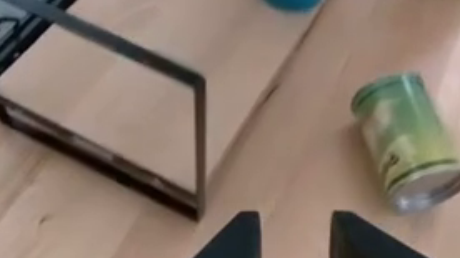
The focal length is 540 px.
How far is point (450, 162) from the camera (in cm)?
41.4
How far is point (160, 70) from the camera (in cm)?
29.2
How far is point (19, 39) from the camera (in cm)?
52.2
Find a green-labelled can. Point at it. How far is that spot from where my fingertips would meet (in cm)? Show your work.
Where the fingertips would meet: at (299, 241), depth ≈ 10.9 cm
Green-labelled can: at (422, 173), depth ≈ 40.9 cm
Ahead = object depth − fingertip depth = 40.9 − 10.9 = 30.0 cm
Right of the fingertips ≈ 12.2 cm
Down from the fingertips ≈ 0.0 cm
Straight-line distance = √(ahead² + right² + down²) = √(30.0² + 12.2² + 0.0²) = 32.4 cm
